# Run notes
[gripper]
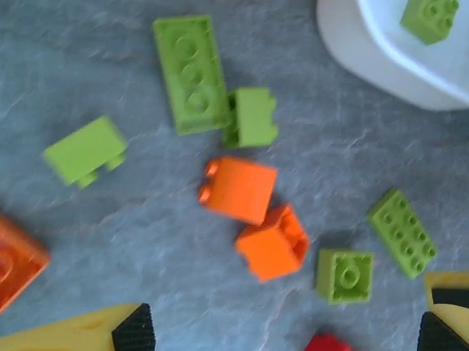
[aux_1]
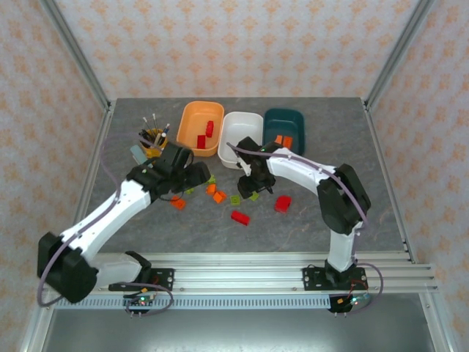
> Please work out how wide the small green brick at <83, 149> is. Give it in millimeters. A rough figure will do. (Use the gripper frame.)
Roughly 20 millimeters.
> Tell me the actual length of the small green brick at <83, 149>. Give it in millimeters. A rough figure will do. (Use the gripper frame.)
Roughly 34 millimeters.
